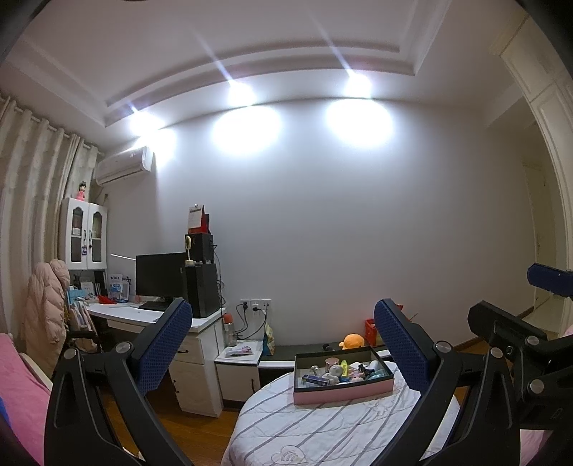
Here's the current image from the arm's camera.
Estimate the distance that separates pixel (309, 232) and pixel (337, 162). (in metres) Tell me briefly.
Best guess: 0.63 m.
Estimate the distance that separates pixel (366, 60) and pixel (385, 354). (in metres) Tell me briefly.
Best guess: 2.26 m.
Estimate the distance that separates pixel (147, 82) and pixel (339, 262). (in metres) Tell me briefly.
Best guess: 2.29 m.
Please report the distance between the lens and pixel (385, 354). (in metres) Tell me briefly.
I'd say 1.18 m.
does pixel (414, 148) sit closer to the lens than pixel (366, 60) does
(yes/no)
no
i need the depth for pixel (339, 262)
(in metres) Tell me briefly.
It's roughly 1.63 m from the lens.
At what distance from the camera does pixel (147, 82) appear? (in metres) Tell me briefly.
Roughly 1.35 m from the viewpoint.
How far does pixel (337, 162) lie from the point of view of this shot? (in metres) Tell me briefly.
It's about 1.71 m away.
